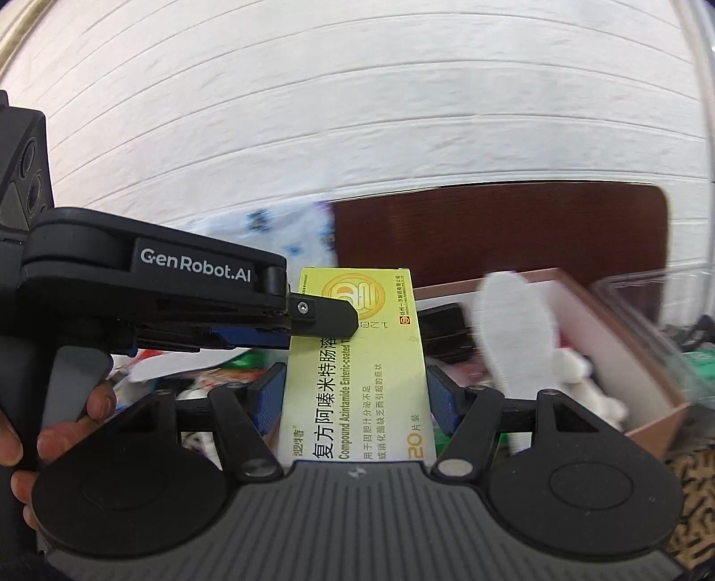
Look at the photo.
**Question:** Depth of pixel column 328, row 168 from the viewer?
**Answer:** Approximately 39.9 cm

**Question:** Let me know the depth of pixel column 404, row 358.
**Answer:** Approximately 13.2 cm

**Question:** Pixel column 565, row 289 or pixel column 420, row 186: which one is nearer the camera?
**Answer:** Pixel column 565, row 289

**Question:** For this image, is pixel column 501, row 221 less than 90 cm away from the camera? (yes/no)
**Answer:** Yes

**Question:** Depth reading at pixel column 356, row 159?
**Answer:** Approximately 39.3 cm

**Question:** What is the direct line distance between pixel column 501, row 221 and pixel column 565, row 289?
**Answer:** Approximately 11.3 cm

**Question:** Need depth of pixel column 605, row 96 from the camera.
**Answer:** Approximately 31.5 cm

